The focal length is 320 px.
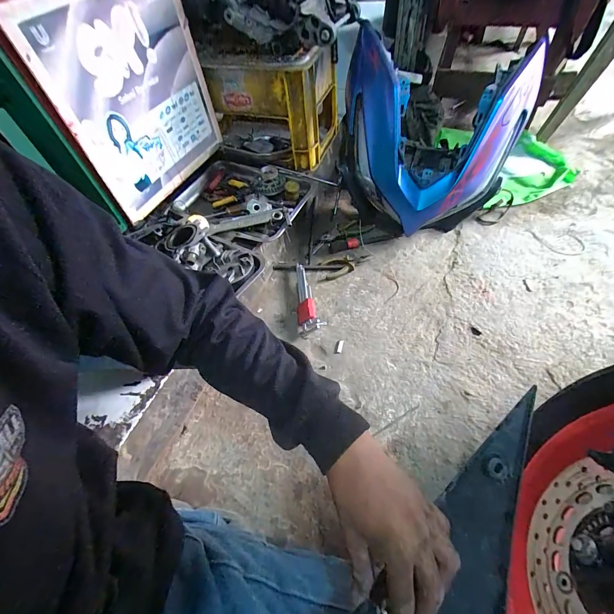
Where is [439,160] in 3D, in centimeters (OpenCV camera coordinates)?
(32.8, -36.3, 78.4)

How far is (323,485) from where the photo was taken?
593 mm

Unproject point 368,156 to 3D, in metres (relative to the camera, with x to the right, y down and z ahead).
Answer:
(0.235, -0.570, 1.206)

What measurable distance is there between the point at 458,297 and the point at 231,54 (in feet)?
2.704

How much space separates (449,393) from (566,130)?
1.229 meters

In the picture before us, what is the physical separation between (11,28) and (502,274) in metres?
1.054

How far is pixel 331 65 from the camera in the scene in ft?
2.745

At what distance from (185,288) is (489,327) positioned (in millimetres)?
694

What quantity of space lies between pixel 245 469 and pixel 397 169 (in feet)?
2.586

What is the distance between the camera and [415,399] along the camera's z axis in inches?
25.90

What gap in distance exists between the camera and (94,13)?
550mm

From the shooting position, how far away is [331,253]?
91.4 centimetres

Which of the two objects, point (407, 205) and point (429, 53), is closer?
point (407, 205)

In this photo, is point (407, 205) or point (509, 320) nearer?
point (509, 320)

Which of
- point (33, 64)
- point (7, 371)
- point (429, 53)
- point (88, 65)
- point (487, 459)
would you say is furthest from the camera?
point (429, 53)

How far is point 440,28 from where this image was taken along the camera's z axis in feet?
3.571

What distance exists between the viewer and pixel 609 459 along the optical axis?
1.057 ft

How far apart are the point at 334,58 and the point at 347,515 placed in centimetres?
96.5

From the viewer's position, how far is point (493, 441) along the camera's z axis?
1.027 ft

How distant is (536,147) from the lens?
1.063 metres

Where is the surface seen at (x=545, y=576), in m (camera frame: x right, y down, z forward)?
(0.268, 0.303, 0.357)

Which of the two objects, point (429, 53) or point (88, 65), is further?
point (429, 53)

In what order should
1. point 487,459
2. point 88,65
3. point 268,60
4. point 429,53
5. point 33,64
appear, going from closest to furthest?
point 487,459 < point 33,64 < point 88,65 < point 268,60 < point 429,53
